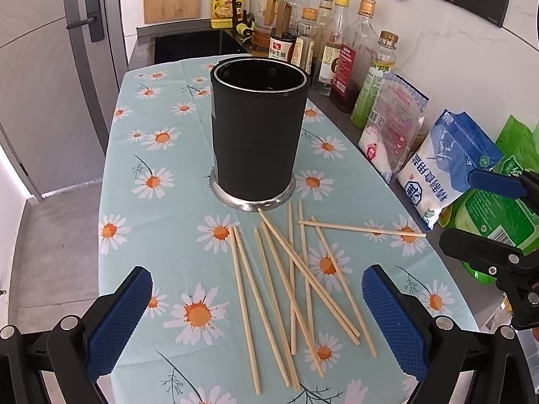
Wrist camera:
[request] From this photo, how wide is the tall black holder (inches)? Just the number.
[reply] 3.8
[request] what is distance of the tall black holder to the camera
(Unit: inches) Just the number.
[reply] 8.9
